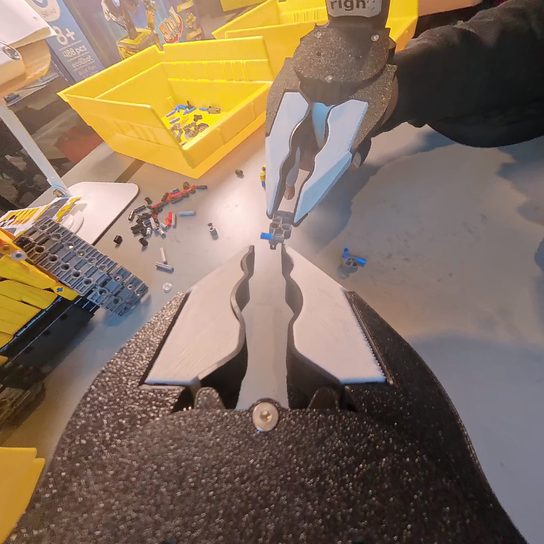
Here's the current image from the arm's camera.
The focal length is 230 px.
Question: What's farther from the viewpoint: the label located at 349,6 or pixel 396,461?
Answer: the label located at 349,6

Question: Depth to pixel 366,177, please. (in centimetres)
Answer: 27.3 cm

Question: Depth to pixel 356,339, please. (in centimetres)
Answer: 7.6 cm

Question: Please tell me the depth of pixel 489,1 as seen from the camera. (in centimetres)
Answer: 55.9 cm

